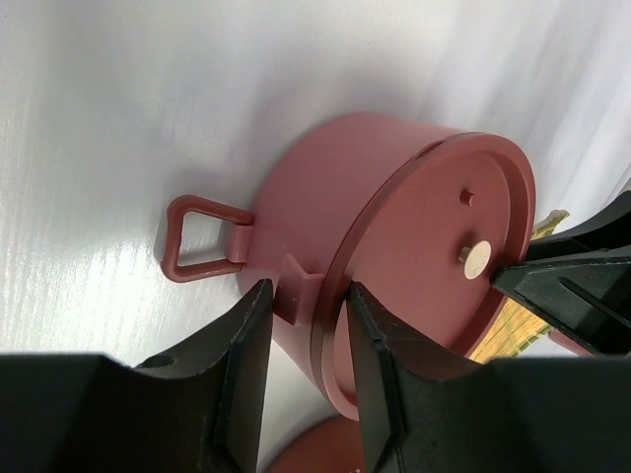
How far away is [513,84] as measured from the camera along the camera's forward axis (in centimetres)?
26.7

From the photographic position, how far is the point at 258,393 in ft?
0.342

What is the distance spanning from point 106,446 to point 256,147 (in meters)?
0.149

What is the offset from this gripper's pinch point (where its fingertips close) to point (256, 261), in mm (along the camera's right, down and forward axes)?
(-24, -10, 19)

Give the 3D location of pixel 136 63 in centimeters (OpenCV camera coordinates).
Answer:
(-6.3, -6.1, 13.2)

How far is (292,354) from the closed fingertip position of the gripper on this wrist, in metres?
0.029

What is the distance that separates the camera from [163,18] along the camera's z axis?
0.432ft

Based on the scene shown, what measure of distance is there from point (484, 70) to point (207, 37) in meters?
0.182

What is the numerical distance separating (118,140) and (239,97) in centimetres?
5.0

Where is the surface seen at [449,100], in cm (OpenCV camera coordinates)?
(8.1, -8.6, 23.4)

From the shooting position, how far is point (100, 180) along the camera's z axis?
14.0cm

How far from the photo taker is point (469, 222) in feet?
0.629

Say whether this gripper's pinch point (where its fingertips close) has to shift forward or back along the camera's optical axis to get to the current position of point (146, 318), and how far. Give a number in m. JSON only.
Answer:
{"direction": "forward", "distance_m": 0.022}

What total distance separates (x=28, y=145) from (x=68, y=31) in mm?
38

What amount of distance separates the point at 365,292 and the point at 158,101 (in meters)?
0.102

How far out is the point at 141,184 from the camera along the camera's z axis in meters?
0.149

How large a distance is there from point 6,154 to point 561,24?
1.113 feet

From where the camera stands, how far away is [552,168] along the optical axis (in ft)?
1.166

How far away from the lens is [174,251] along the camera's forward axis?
16.2 cm

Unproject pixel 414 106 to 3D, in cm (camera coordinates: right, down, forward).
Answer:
(5.6, -7.6, 21.9)

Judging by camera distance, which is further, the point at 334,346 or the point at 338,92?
the point at 338,92

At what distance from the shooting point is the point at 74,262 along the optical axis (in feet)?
0.475

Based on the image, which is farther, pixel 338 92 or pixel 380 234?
pixel 338 92

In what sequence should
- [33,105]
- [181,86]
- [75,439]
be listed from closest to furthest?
[75,439] → [33,105] → [181,86]

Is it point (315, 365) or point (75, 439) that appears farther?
point (315, 365)

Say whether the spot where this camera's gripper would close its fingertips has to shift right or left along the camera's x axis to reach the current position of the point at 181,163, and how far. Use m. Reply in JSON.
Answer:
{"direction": "left", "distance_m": 0.053}

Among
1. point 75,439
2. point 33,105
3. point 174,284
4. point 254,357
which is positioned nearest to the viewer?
point 75,439
